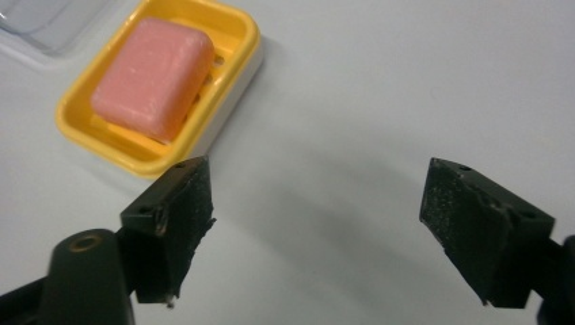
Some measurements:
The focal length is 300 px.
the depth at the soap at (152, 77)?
0.182 metres
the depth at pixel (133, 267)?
0.068 metres
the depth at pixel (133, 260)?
0.067 metres
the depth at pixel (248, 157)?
0.205 metres
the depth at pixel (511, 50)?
0.224 metres
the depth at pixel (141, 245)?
0.067 metres
